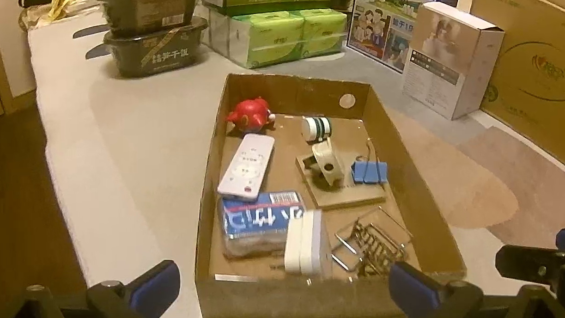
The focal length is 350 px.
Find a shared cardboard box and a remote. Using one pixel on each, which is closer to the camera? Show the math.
Shared cardboard box: pixel (554, 45), depth: about 44.8 cm
Remote: pixel (241, 182), depth: about 33.2 cm
Compare the depths: 33.2 < 44.8
Closer: remote
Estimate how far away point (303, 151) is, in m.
0.45
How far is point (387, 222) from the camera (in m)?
0.36
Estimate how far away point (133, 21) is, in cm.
51.8
